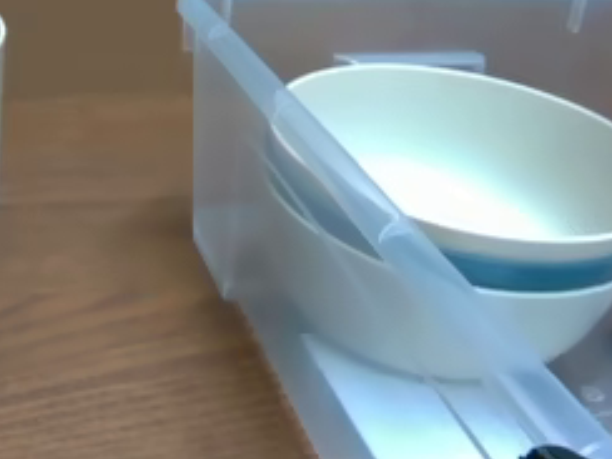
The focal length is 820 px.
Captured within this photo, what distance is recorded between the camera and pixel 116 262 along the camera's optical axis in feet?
1.38

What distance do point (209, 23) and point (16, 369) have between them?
6.81 inches

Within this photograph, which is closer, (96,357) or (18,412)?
(18,412)

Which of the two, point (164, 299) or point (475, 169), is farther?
point (475, 169)

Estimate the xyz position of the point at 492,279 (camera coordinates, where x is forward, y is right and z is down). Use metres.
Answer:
(0.318, 0.065, 0.018)

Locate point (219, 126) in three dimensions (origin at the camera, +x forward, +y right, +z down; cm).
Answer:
(36.7, -3.9, -4.6)

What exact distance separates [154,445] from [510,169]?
0.23 metres

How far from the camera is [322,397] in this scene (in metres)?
0.31

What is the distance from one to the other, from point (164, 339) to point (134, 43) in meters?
0.29

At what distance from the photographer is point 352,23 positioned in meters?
0.44

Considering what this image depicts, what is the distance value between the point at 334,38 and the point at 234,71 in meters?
0.14

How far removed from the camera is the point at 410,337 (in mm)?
226

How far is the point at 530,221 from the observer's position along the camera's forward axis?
432 millimetres

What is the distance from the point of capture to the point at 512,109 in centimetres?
43.8

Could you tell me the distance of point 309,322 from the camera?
31.1 cm

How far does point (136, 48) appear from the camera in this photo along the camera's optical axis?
1.952ft

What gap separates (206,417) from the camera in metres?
0.34

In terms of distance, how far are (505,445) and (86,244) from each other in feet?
0.96

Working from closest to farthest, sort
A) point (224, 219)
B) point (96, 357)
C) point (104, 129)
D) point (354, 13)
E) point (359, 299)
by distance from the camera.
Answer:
point (359, 299) < point (96, 357) < point (224, 219) < point (354, 13) < point (104, 129)

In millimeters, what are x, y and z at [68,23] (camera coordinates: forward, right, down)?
(565, -170, -149)

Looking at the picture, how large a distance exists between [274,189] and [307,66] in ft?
0.47

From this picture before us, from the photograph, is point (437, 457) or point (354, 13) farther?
point (354, 13)

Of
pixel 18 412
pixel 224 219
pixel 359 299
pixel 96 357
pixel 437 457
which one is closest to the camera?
pixel 437 457
